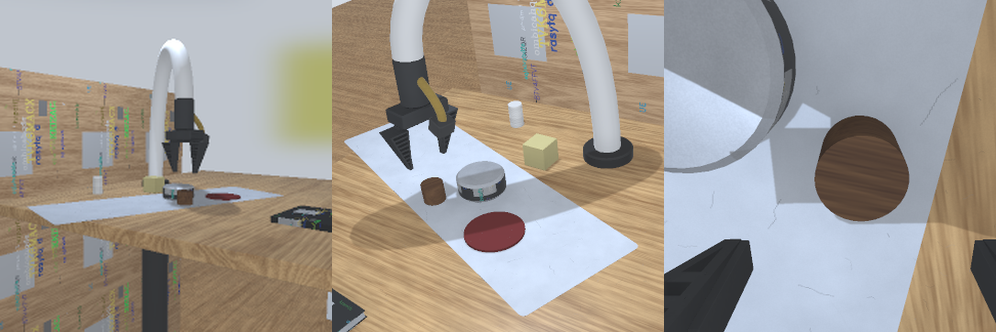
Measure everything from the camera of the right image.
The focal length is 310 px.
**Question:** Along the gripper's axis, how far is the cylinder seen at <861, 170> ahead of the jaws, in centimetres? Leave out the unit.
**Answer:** 5

